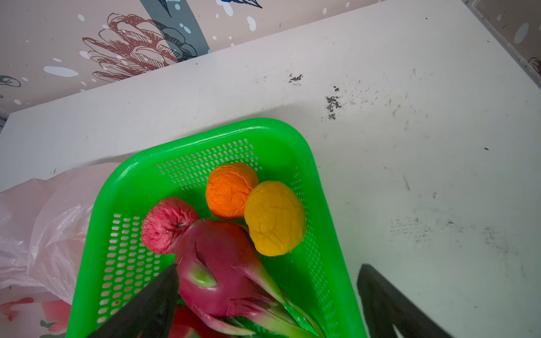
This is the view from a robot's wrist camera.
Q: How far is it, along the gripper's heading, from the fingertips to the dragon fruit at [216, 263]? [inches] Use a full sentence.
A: Looking down the gripper's axis, the fingertips are behind the dragon fruit at [216, 263] by 2.5in.
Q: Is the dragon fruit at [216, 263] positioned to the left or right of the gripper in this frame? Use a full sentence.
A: To grasp the dragon fruit at [216, 263], the jaws have to slide left.
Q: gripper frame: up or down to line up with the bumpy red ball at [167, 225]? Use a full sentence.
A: In gripper coordinates, pointing straight at the bumpy red ball at [167, 225] requires the gripper to move down.
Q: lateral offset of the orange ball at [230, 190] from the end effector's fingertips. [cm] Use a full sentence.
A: The side offset from the fingertips to the orange ball at [230, 190] works out to 4.9cm to the left.
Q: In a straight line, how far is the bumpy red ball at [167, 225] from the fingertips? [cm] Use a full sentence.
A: The bumpy red ball at [167, 225] lies roughly 19.1cm from the fingertips.
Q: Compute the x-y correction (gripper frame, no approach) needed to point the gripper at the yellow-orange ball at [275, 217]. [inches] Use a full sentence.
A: To center the yellow-orange ball at [275, 217] on the tool axis, the gripper moves 0.2in to the right and 1.4in down.
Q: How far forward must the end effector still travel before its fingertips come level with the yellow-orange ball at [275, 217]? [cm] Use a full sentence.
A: Projected onto the approach axis, the distance from the fingertips to the yellow-orange ball at [275, 217] comes to 8.2cm.
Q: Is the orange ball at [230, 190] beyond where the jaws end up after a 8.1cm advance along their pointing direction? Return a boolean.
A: True
